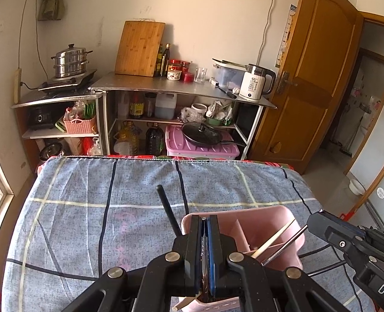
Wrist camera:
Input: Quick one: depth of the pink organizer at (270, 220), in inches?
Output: 8.9 inches
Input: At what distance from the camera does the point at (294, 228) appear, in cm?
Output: 20.1 centimetres
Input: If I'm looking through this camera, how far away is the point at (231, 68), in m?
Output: 1.187 metres
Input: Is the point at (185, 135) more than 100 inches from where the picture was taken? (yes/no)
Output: no
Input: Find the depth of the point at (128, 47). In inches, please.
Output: 45.3 inches
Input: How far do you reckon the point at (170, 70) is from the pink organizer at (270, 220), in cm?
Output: 129.4 centimetres
